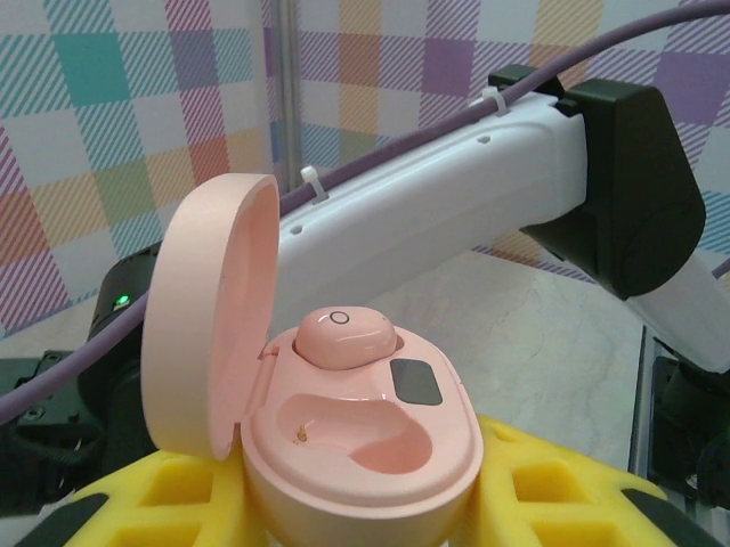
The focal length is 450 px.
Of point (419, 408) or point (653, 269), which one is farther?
point (653, 269)

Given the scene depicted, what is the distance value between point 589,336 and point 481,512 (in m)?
0.622

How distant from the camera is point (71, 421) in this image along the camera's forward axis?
0.187 meters

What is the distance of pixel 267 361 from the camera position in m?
0.088

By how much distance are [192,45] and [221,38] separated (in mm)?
70

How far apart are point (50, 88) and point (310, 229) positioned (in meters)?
0.581

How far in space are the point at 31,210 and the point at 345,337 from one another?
666mm

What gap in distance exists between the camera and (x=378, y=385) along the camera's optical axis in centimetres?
8.1

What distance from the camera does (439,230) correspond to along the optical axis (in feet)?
0.670

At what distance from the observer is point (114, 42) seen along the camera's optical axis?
2.048ft

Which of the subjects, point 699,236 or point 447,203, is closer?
point 447,203

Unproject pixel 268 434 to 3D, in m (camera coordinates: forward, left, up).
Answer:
(0.066, 0.013, -0.024)

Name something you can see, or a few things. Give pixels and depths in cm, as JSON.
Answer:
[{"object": "pink charging case", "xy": [365, 445], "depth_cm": 7.2}]

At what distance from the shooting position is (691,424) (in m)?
0.451

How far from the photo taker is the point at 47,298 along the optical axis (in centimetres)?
63.2

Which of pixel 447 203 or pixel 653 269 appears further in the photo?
pixel 653 269

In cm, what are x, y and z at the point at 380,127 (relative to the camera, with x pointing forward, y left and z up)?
(87.5, -4.3, 29.0)

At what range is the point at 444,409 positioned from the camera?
0.248ft
